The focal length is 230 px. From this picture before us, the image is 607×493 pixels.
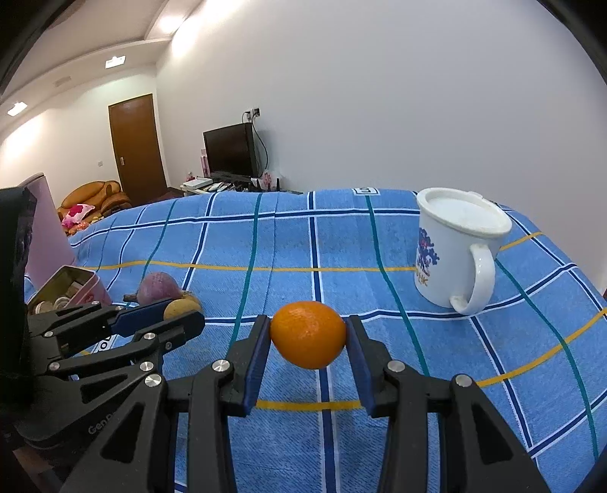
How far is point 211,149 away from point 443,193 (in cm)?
220.4

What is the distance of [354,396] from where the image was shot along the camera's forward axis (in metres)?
0.135

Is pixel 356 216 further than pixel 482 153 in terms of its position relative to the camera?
No

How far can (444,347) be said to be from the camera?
0.159m

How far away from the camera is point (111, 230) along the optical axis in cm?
32.2

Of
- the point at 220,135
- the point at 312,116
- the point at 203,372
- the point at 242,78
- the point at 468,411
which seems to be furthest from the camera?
the point at 220,135

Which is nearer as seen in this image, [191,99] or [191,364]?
[191,364]

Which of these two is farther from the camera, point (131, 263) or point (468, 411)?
point (131, 263)

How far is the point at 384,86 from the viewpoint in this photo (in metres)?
0.856

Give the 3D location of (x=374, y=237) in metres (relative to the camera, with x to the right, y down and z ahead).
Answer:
(0.083, -0.029, 0.278)

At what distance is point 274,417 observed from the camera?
0.127 m

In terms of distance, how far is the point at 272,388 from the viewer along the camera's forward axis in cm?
14.5

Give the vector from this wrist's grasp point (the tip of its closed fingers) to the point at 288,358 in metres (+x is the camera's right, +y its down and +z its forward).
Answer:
(-0.010, 0.011, -0.022)

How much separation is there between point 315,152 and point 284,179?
37.2 centimetres

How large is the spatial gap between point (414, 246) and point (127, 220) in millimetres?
474

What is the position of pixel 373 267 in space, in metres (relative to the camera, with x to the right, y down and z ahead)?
(0.077, 0.007, 0.262)

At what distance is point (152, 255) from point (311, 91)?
4.399ft

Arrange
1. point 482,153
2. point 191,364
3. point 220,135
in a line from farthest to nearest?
point 220,135 > point 482,153 > point 191,364

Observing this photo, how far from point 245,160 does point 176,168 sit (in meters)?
2.317

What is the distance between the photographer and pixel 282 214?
0.979 feet

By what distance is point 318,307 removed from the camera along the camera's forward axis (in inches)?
4.53

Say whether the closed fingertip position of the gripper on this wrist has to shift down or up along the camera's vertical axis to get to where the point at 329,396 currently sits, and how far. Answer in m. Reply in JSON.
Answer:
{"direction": "down", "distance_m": 0.055}

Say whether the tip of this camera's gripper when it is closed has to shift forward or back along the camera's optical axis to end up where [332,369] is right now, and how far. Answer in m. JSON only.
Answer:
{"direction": "forward", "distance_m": 0.026}

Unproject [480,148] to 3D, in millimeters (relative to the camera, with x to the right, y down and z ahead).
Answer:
(752, -489, 706)

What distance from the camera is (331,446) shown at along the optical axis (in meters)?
0.107

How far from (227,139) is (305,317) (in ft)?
6.464

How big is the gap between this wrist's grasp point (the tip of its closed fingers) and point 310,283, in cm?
11.5
